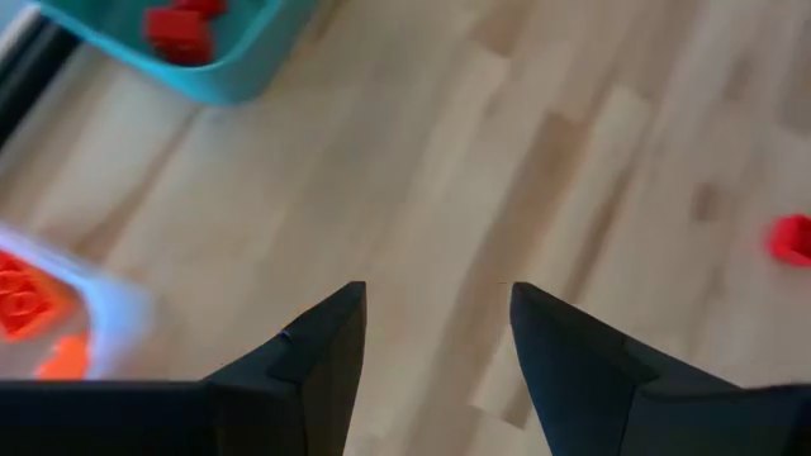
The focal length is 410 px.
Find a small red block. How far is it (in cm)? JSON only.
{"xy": [790, 238], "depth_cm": 31.2}
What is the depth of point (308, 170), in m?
0.292
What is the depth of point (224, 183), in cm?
28.4
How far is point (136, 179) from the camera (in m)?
0.277
